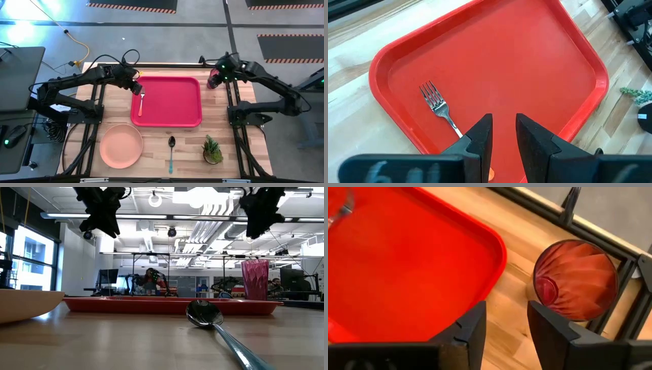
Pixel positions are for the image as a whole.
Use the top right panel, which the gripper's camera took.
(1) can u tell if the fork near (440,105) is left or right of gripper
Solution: Looks like left.
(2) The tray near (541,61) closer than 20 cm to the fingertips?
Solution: nope
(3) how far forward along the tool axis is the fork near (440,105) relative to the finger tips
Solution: Around 0.163 m to go.
